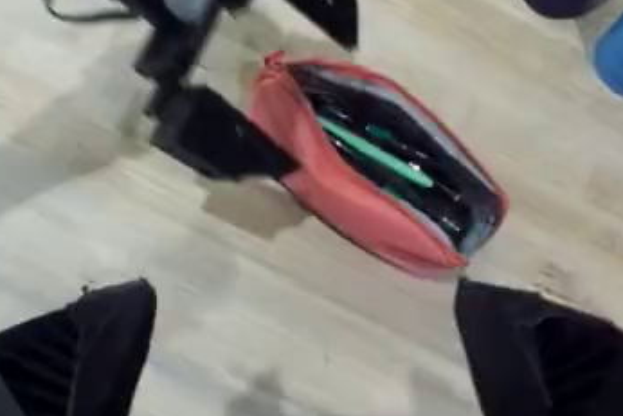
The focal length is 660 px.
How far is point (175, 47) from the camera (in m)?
0.372
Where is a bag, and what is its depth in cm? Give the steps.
Position in the image: (391, 180)
Edge pixels: (261, 71), (477, 248)
Span in the image = sqrt((477 - 261)^2 + (248 - 71)^2) = 279 px
Actual span ≈ 21.9 cm
Depth = focal length * actual span / span in the image = 660 * 21.9 / 279 = 51.8 cm
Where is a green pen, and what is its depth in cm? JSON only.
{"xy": [348, 135], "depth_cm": 53.7}
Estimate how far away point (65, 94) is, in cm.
56.9
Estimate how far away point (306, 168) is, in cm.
49.9
